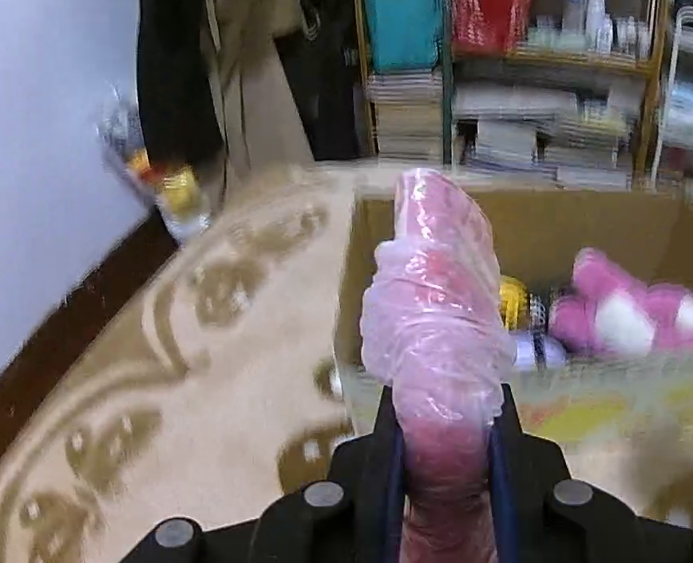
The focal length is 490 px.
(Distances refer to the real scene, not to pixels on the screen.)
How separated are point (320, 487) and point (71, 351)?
1.28 meters

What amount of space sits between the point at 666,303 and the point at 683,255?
83 millimetres

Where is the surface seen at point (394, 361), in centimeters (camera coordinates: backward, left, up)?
(-10.3, -1.0, -1.7)

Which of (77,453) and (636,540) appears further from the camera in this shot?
(77,453)

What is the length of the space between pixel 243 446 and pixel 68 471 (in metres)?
0.17

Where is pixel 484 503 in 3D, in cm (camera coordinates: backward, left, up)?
(-10.3, -3.0, -5.2)

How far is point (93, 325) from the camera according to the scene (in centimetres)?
119.7

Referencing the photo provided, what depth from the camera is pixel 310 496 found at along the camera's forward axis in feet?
0.27

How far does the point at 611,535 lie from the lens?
0.06m

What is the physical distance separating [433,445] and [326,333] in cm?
30.2

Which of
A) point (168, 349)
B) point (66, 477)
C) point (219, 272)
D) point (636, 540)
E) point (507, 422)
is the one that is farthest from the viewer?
point (219, 272)

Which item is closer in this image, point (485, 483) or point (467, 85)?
point (485, 483)

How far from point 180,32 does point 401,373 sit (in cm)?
106.4

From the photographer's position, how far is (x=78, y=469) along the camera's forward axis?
0.34m

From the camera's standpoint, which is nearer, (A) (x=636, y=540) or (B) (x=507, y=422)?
(A) (x=636, y=540)

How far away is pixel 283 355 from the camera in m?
0.39

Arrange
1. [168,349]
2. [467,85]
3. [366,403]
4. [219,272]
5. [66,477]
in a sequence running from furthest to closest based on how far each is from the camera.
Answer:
[467,85]
[219,272]
[168,349]
[66,477]
[366,403]

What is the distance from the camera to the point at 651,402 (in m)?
0.24

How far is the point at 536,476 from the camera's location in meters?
0.08

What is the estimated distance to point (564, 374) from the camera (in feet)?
0.73

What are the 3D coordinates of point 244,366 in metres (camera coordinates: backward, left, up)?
(-0.384, 0.082, -0.067)

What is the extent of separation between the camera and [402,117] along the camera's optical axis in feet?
3.66

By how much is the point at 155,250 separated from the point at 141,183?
27.6 cm
